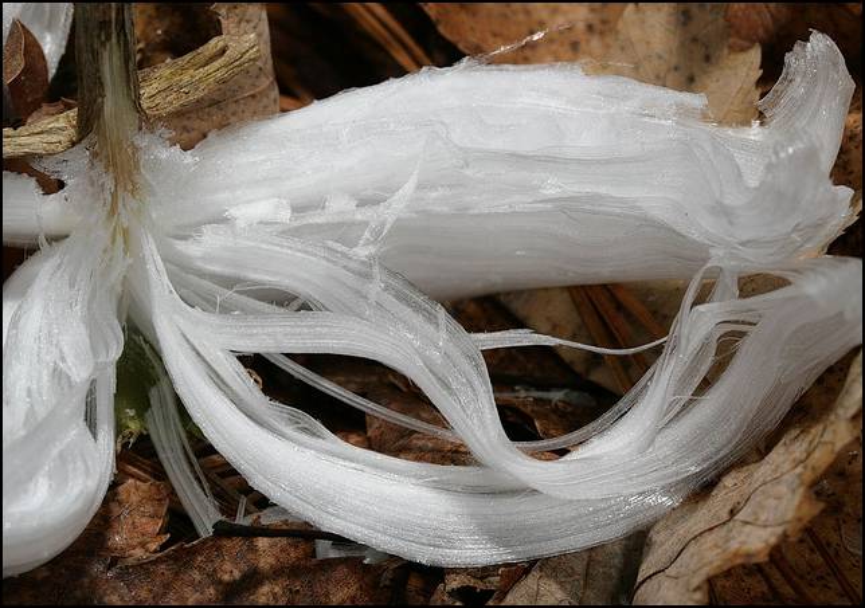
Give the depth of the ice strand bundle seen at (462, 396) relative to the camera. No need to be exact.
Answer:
18 centimeters
